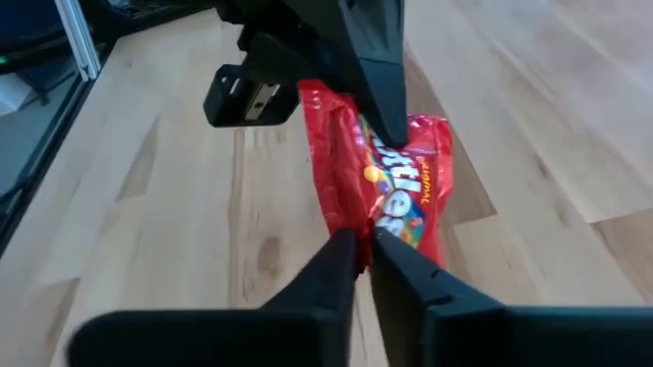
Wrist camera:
in the picture how much farther away point (x=331, y=180) is than point (x=411, y=311)
Use a full sentence.

Taking point (x=411, y=311) as the reference, point (x=331, y=180) is farther away by 1.8 inches.

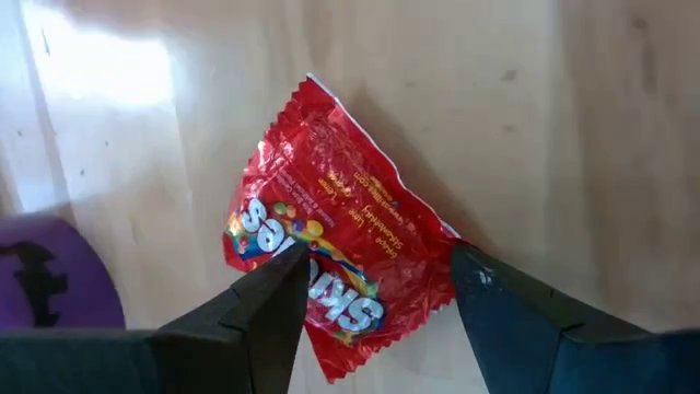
in the picture how much farther away point (x=20, y=229) is than point (x=534, y=24)
Use a full sentence.

Taking point (x=534, y=24) as the reference, point (x=20, y=229) is farther away by 3.2 inches.

